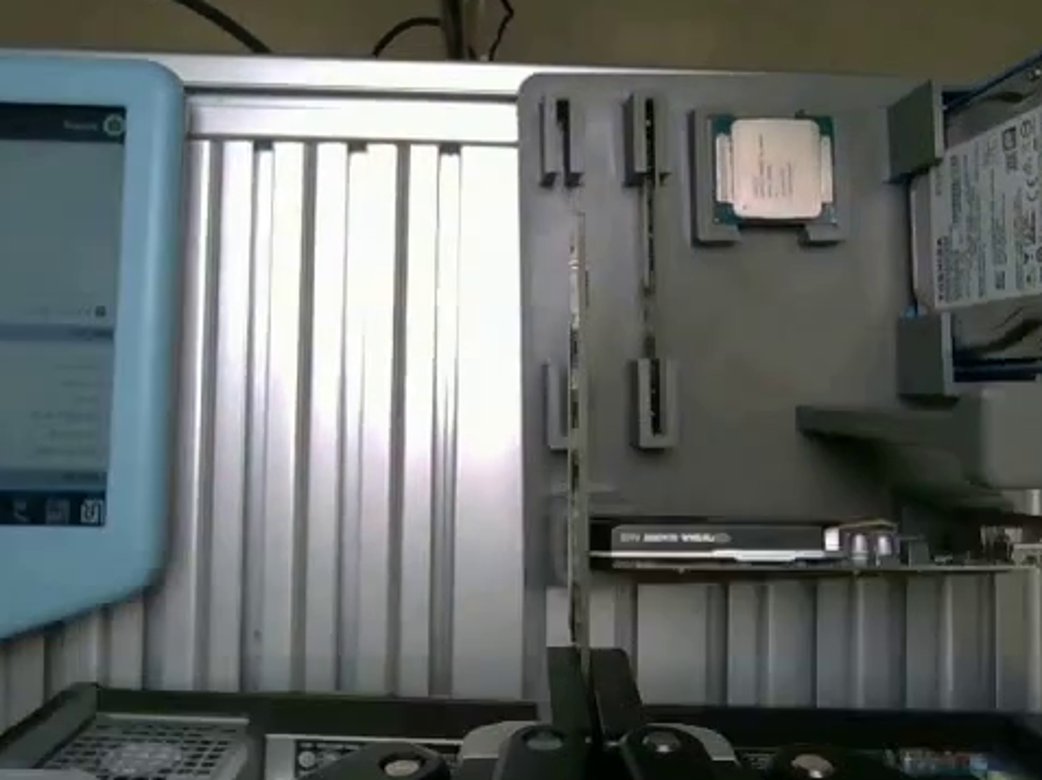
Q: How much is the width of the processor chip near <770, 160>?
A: 0.049 meters
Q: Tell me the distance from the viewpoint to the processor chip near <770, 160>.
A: I'd say 0.357 meters.
